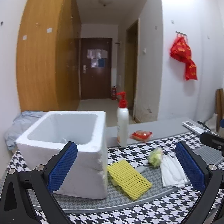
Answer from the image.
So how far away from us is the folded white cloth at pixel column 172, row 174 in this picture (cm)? 28 cm.
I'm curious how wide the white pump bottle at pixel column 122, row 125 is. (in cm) 4 cm.
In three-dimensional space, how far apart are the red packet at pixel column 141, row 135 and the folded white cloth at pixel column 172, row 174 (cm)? 21 cm.
